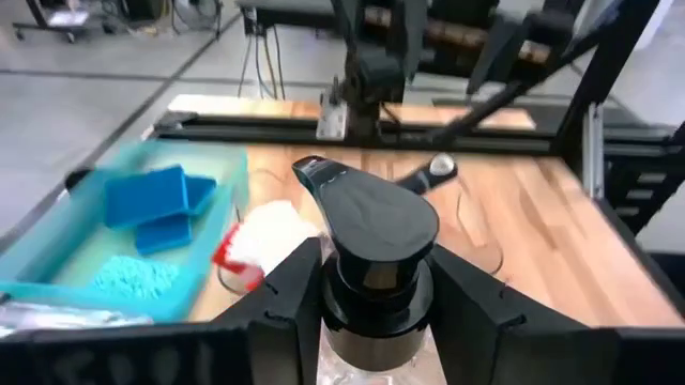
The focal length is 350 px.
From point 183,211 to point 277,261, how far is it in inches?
10.11

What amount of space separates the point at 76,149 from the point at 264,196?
81.65 inches

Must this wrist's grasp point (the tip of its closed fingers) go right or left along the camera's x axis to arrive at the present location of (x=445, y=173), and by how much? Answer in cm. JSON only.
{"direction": "right", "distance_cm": 10.3}

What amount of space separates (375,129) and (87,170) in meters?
0.441

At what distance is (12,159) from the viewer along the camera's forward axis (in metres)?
1.897

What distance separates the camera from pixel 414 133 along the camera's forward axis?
64.5 centimetres

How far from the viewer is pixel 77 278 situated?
40.1 cm

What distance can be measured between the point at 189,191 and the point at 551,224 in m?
0.516

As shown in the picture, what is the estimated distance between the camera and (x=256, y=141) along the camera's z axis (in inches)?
24.79

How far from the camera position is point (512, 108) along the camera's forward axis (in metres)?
0.755

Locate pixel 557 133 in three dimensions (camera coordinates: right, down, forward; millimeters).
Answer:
(378, -111, 615)

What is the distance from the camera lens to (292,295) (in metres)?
0.069

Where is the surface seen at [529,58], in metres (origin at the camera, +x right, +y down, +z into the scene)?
(0.167, -0.125, 0.313)

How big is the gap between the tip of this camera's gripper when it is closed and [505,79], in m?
0.269

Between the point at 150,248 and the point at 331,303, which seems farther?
the point at 150,248

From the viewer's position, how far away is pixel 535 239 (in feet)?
1.564

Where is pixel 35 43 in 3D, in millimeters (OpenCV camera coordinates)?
(-2897, -1420, 3213)

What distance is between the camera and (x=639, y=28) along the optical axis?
48.1cm

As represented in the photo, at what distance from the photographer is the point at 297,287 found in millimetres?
73

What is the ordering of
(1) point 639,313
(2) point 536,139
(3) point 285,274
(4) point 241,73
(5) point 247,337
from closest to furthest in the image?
(5) point 247,337 < (3) point 285,274 < (1) point 639,313 < (2) point 536,139 < (4) point 241,73

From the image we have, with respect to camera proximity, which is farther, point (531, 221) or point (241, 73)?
point (241, 73)

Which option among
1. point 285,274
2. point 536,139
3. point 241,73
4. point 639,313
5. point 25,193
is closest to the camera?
point 285,274

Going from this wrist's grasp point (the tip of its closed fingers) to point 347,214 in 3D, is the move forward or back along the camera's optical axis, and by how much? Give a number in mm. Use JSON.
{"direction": "back", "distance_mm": 26}

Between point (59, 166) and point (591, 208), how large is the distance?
2.365 metres

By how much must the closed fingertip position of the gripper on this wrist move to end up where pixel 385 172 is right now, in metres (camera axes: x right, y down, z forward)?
(0.057, -0.056, 0.468)

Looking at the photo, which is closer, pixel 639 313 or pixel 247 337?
pixel 247 337

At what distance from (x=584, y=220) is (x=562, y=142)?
0.556ft
